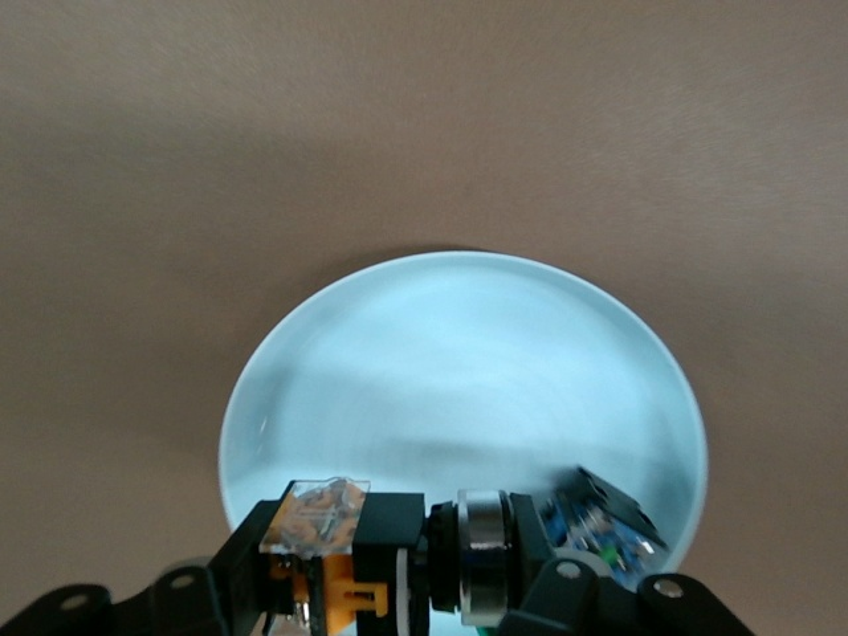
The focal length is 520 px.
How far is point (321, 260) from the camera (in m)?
0.191
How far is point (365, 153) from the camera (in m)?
0.180
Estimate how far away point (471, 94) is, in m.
0.173
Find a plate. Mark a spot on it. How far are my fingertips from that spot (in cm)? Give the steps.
Where the fingertips would meet: pixel (396, 517), depth ≈ 16.4 cm
Plate: pixel (437, 374), depth ≈ 20.1 cm
Ahead = object depth − fingertip depth = 20.1 − 16.4 = 3.7 cm
Right of the fingertips ≈ 1.4 cm
Down from the fingertips ≈ -4.3 cm
Distance = √(ahead² + right² + down²) = √(3.7² + 1.4² + (-4.3)²) = 5.8 cm
